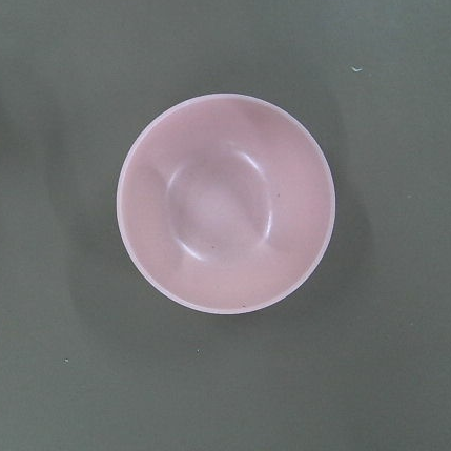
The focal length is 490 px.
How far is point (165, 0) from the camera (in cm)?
36.1
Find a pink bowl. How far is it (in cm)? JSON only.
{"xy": [225, 188], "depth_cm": 35.0}
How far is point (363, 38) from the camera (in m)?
0.370
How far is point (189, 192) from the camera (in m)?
0.348
